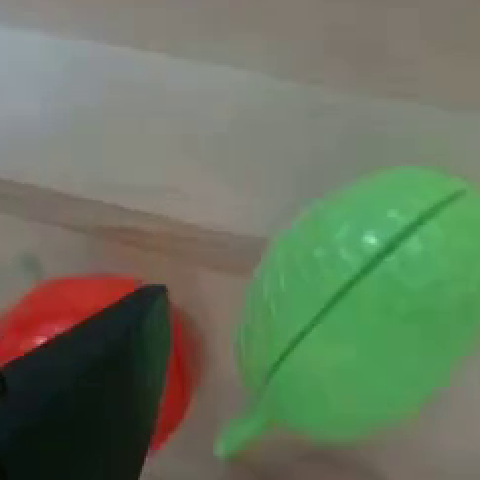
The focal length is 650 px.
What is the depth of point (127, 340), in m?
0.082
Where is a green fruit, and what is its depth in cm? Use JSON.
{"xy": [374, 287], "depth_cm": 12.5}
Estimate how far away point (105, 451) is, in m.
0.075
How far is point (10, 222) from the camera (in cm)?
19.2
